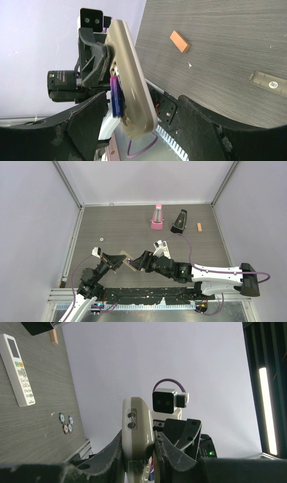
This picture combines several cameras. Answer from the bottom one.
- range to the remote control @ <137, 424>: 11.1 cm
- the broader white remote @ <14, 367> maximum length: 14.8 cm
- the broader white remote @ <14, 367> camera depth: 34.8 cm
